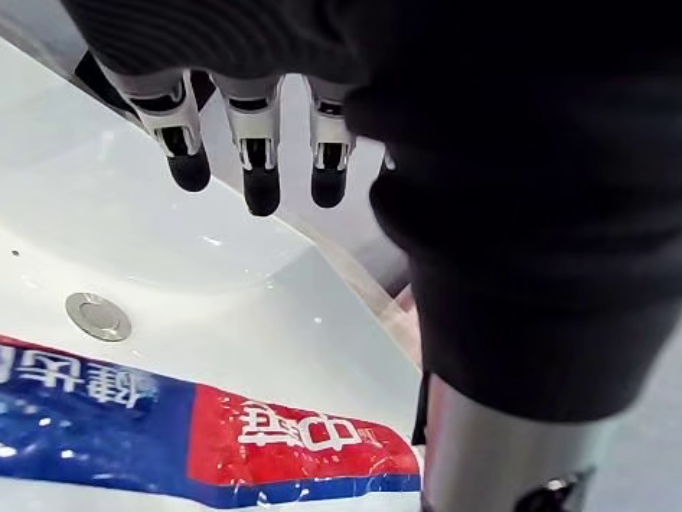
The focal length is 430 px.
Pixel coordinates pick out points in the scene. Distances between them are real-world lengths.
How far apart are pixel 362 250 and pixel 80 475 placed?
0.681m

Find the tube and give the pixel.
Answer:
[54, 447]

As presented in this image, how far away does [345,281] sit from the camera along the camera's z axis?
494 mm

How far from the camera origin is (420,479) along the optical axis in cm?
17.2

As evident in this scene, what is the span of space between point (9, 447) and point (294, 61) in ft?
0.277

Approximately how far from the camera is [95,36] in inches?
2.97

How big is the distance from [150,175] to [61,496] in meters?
0.352

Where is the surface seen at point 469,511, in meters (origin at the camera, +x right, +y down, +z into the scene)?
(0.020, 0.041, 0.071)

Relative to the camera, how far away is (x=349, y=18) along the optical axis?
0.053m

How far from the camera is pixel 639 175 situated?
1.91 inches

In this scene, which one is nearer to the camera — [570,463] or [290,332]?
[570,463]

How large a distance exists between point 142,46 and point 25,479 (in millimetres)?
80

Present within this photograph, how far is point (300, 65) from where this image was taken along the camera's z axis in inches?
2.96

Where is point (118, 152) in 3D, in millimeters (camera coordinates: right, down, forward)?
(-190, -88, 359)

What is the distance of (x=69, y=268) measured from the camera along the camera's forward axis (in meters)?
0.341

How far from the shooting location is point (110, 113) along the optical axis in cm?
34.6

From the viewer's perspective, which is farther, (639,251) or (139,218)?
(139,218)

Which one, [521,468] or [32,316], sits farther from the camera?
[32,316]
